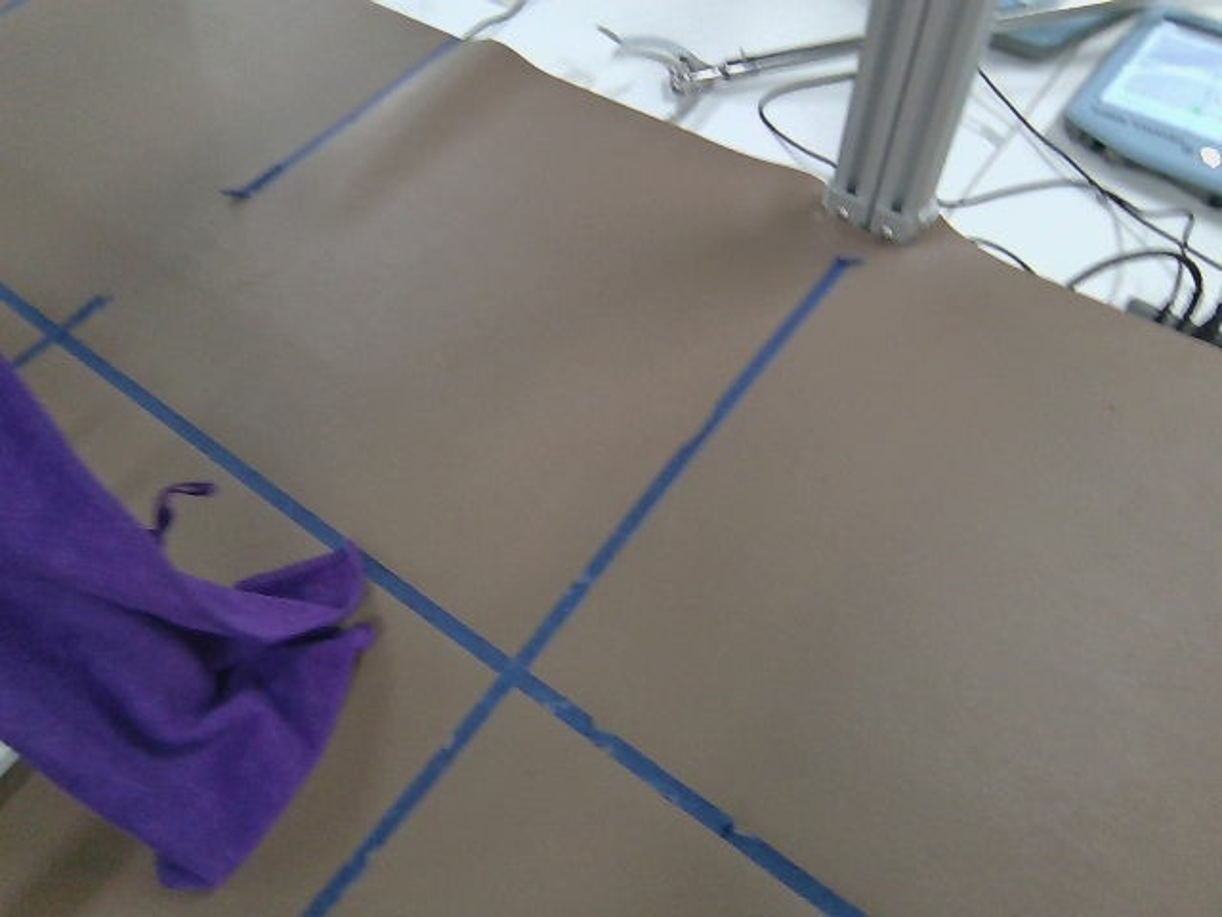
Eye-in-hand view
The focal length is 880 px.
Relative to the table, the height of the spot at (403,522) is 0 mm.
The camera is 425 mm above the table.
